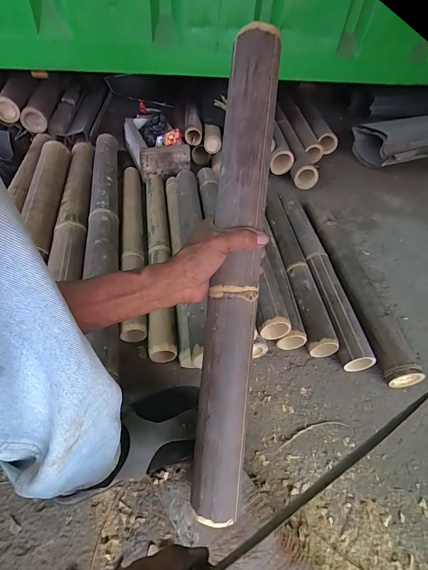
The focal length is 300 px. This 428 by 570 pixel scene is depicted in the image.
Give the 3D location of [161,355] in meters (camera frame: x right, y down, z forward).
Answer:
(-0.105, 0.139, 0.594)

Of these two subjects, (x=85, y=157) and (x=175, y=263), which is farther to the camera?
(x=85, y=157)

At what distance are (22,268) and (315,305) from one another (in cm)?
60.1

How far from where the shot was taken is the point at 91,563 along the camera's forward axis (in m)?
0.41

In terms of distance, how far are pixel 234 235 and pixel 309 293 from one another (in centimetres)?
40.7

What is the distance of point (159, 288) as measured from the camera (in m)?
0.36

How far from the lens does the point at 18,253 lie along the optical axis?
0.16 meters

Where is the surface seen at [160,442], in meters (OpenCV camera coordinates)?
(-0.074, 0.216, 0.413)

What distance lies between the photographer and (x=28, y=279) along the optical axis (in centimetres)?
17.0

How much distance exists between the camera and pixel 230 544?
391 mm

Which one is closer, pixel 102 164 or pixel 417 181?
pixel 102 164

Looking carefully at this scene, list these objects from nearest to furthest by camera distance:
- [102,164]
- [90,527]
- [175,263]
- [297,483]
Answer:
[175,263] < [90,527] < [297,483] < [102,164]

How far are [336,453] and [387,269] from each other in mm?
597

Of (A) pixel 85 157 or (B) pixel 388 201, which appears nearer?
(A) pixel 85 157

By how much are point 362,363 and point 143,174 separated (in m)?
0.89

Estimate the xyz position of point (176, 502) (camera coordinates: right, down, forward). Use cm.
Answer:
(-5.2, 30.2, 41.7)

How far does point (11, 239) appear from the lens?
0.15m

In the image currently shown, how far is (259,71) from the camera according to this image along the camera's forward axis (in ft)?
1.25

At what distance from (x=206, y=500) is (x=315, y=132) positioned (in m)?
1.77

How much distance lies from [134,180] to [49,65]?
17.12 inches

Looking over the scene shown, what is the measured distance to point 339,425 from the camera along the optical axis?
1.837 feet

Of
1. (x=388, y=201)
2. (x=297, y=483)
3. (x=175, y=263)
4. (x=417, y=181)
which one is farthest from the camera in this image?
(x=417, y=181)

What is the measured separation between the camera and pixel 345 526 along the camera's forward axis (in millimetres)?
462
